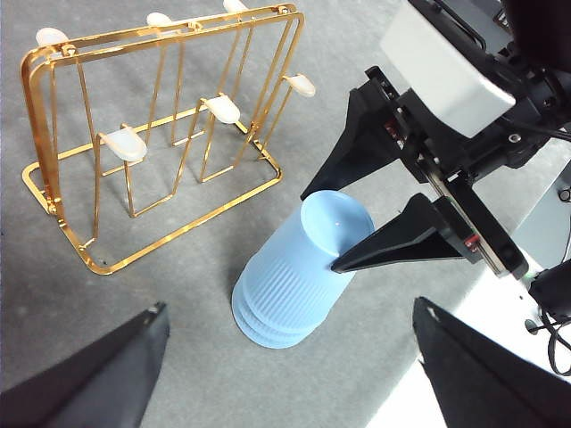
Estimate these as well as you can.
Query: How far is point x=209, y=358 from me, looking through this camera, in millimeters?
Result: 347 mm, roughly.
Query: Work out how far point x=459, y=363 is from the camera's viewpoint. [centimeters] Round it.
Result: Point x=459, y=363 sits about 9 cm away.
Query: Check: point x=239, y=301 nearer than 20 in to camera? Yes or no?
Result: Yes.
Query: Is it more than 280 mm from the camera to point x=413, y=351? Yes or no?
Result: Yes.
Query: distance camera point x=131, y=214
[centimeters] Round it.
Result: Estimated at 38 cm.
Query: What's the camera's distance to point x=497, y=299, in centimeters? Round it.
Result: About 51 cm from the camera.
